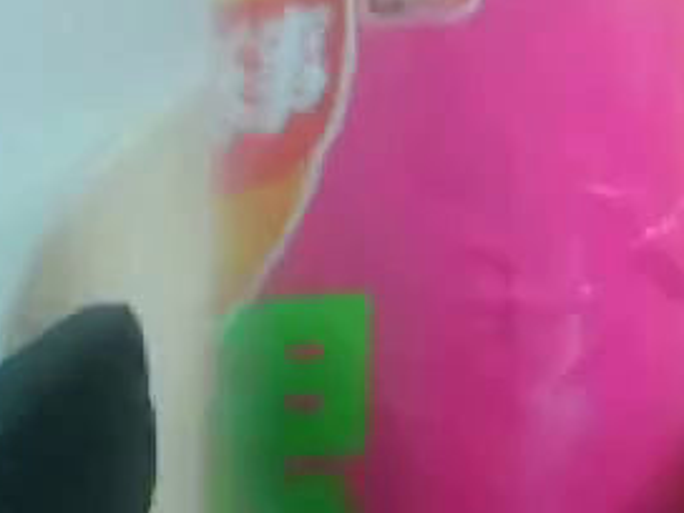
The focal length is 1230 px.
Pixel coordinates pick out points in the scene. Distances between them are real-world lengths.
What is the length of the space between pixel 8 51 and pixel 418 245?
0.504 ft

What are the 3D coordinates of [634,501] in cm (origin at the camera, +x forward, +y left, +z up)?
(9.4, -2.2, -1.8)

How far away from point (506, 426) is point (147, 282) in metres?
0.158

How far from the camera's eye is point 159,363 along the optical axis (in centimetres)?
11.8

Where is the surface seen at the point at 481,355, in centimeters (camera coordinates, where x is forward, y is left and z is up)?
(9.3, -1.0, -0.7)

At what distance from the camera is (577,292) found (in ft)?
0.306

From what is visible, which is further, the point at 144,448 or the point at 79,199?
the point at 79,199

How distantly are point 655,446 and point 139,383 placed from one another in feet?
0.149

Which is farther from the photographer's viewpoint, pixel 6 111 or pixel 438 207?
pixel 6 111

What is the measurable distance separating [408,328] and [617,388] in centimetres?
1.6

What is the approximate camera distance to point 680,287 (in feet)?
0.316

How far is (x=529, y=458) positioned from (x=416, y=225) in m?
0.019

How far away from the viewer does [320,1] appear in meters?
0.099

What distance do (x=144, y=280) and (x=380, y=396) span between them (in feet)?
0.504

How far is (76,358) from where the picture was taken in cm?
10.6

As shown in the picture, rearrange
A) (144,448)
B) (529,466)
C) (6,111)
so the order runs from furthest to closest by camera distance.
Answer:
(6,111) > (144,448) > (529,466)

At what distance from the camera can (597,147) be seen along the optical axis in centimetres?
9.4

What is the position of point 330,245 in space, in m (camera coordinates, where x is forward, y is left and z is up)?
(0.097, 0.001, 0.001)

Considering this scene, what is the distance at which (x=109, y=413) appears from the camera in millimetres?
107

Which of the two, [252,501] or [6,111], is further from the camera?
[6,111]

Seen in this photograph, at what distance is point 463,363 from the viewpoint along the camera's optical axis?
0.306 ft

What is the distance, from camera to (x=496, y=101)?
0.094m

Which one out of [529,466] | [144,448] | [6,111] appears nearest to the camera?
[529,466]
